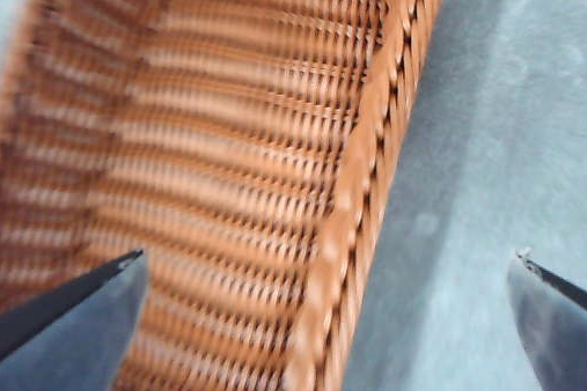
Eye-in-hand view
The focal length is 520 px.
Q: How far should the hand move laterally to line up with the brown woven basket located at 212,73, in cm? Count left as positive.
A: 6.7
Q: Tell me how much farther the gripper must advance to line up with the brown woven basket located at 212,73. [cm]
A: 16.3
